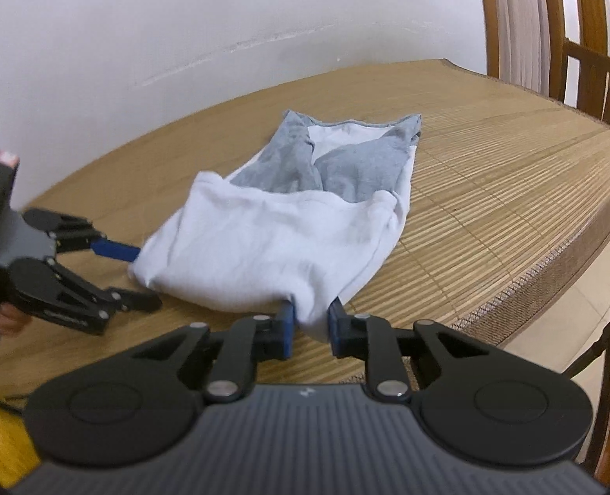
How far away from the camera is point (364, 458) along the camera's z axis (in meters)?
0.041

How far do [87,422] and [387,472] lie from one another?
6.2 centimetres

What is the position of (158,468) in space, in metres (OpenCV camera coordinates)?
(-0.027, 0.039, 0.036)

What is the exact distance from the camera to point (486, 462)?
3.5 centimetres

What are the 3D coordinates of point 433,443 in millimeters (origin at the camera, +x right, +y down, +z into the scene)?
(25, 38, 43)

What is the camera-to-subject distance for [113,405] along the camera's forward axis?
0.158 ft

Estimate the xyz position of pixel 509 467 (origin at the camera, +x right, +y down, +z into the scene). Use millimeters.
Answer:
(34, 37, 29)

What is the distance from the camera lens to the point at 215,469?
38 millimetres

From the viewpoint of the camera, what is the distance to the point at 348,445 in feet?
0.147

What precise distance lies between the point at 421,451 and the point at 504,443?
1.8 centimetres

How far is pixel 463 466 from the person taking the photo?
35 millimetres

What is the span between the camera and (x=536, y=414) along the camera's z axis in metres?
0.040

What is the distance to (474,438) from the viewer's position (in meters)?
0.041

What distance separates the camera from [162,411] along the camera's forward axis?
0.050 meters
